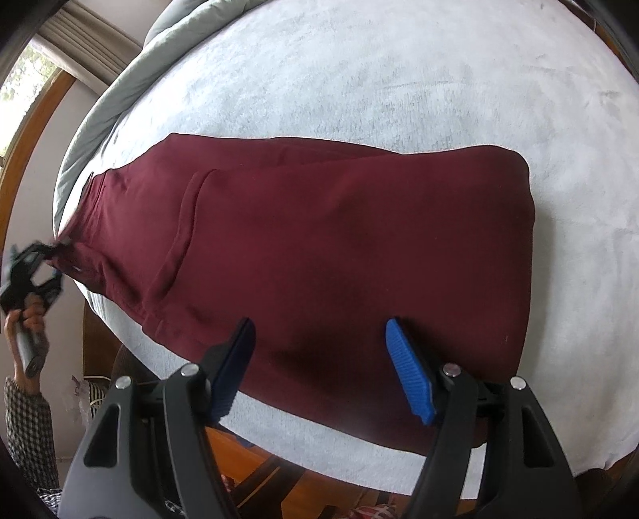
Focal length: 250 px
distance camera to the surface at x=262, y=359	0.15 metres.
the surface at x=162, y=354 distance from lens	0.21 metres.
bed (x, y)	x=399, y=80
